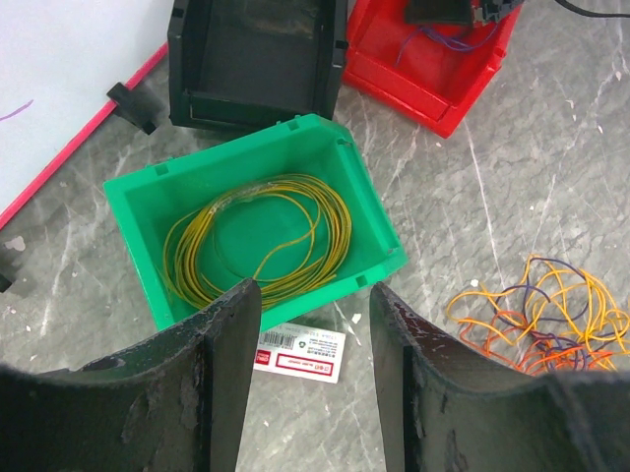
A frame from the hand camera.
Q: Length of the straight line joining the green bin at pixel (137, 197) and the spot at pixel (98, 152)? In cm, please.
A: I get 10.1 centimetres.
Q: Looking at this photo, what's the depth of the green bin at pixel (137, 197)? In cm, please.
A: About 26.8 centimetres from the camera.
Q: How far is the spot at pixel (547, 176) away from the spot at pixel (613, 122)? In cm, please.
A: I'd say 11.2 centimetres.
